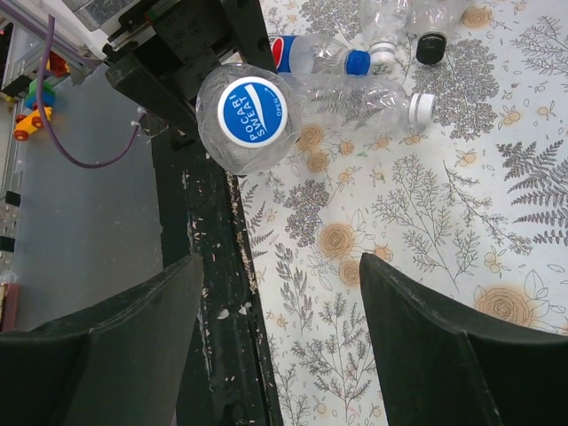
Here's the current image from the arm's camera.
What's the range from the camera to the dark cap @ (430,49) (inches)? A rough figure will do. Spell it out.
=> fifteen inches
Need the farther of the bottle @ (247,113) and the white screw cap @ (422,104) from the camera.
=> the white screw cap
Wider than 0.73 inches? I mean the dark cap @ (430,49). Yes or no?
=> yes
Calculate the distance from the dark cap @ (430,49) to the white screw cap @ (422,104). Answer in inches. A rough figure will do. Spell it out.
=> three inches
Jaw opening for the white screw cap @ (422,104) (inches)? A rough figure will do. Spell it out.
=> one inch
